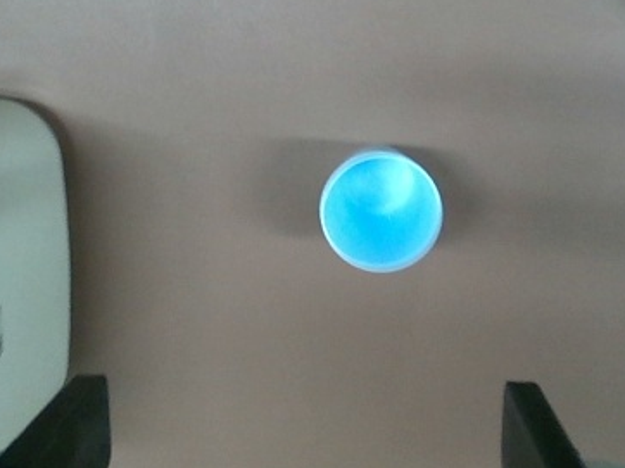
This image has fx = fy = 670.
What's the range from the camera to the larger blue cup seen at [380, 201], in metres?

Approximately 0.502 m.

How far vertically does the larger blue cup seen at [380, 201] sit from the gripper's forward line, in the gripper's own frame, in metres?

0.005 m up.

I need to center on the larger blue cup seen at [380, 201]. Shift left or right?

Right.

